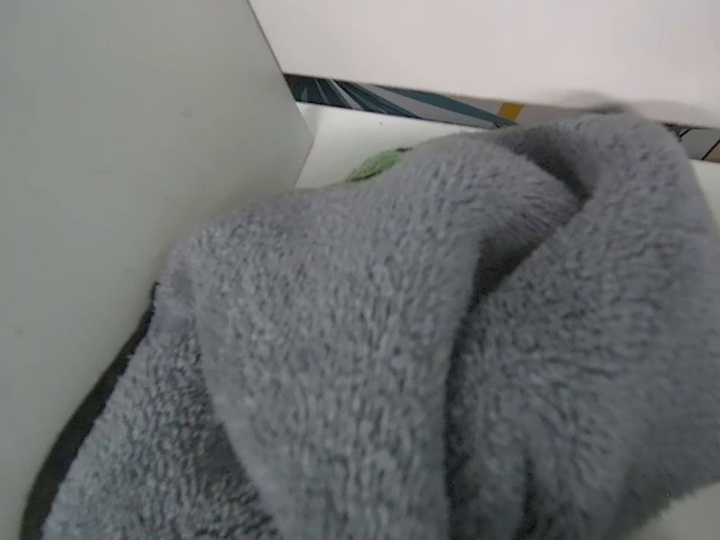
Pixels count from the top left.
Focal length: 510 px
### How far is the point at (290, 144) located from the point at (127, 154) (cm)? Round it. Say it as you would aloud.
six centimetres

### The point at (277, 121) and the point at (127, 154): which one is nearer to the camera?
the point at (127, 154)

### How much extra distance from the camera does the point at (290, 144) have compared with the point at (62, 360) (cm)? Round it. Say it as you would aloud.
six centimetres

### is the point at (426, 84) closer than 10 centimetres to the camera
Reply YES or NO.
NO

